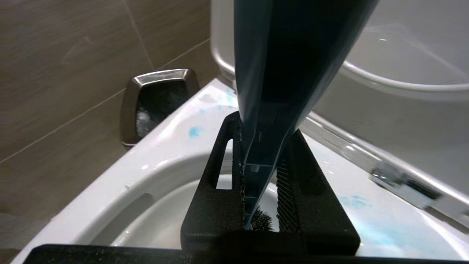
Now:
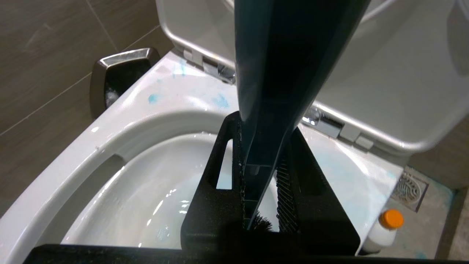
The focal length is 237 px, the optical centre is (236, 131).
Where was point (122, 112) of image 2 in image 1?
[159, 145]
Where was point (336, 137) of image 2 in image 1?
[424, 207]
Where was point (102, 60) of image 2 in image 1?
[136, 77]
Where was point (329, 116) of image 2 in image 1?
[418, 181]
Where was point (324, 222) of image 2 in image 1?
on the gripper
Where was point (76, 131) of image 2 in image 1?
[100, 147]
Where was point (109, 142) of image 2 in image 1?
[142, 180]
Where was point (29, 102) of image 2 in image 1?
[59, 115]
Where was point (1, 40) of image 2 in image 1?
[43, 53]
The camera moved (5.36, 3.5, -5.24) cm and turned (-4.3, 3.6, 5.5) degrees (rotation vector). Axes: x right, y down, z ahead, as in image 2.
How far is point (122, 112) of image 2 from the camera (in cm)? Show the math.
Same point in image 1: (159, 145)
Lens distortion: small
Corrected for the turn = (159, 145) rotated by (4.3, -3.6, -5.5) degrees = (143, 136)
Shift in y = 136 − 112 = 24 px
Pixels from centre = 136 − 131 = 5 px
Depth = (focal length × move down − pixels from centre × move ahead) ÷ shift = (237 × 3.5 − 5 × (-5.24)) ÷ 24 = (829.5 − (-26.2)) ÷ 24 = 855.7 ÷ 24 = 35.7 cm
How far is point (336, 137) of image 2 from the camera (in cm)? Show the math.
Same point in image 1: (424, 207)
Lens distortion: small
Corrected for the turn = (424, 207) rotated by (4.3, -3.6, -5.5) degrees = (403, 168)
Shift in x = 403 − 336 = 67 px
Pixels from centre = 403 − 236 = 167 px
Depth = (focal length × move right − pixels from centre × move ahead) ÷ shift = (237 × 5.36 − 167 × (-5.24)) ÷ 67 = (1270.32 − (-875.08)) ÷ 67 = 2145.4 ÷ 67 = 32.0 cm
